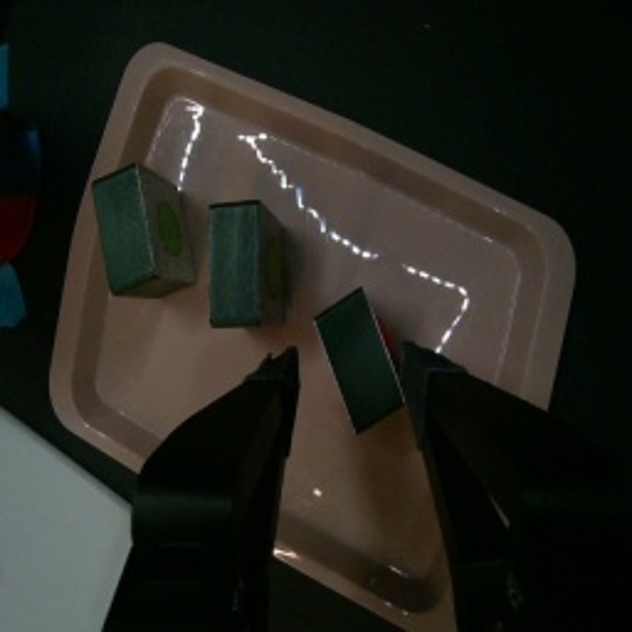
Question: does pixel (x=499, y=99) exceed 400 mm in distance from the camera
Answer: no

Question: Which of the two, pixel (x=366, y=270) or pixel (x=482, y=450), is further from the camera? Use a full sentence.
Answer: As for pixel (x=366, y=270) and pixel (x=482, y=450), the farther away is pixel (x=366, y=270).

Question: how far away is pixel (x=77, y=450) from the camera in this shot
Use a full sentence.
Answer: Pixel (x=77, y=450) is at a depth of 200 mm.

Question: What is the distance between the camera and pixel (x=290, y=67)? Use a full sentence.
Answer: Pixel (x=290, y=67) appears at a camera distance of 184 mm.

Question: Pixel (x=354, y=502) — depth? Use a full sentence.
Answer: From the lens, pixel (x=354, y=502) is about 181 mm away.

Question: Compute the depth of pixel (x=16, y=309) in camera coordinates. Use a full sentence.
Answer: In this image, the depth of pixel (x=16, y=309) is roughly 201 mm.

